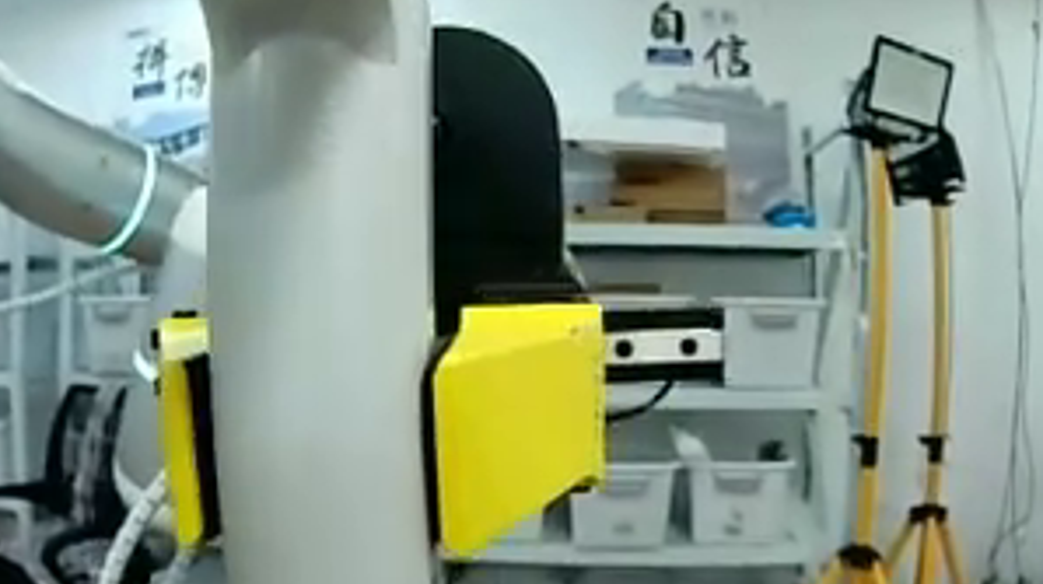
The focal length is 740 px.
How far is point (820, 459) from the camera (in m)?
2.151
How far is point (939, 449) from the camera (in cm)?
179.2
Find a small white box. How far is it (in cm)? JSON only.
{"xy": [771, 330], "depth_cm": 180.5}
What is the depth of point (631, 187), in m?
2.113
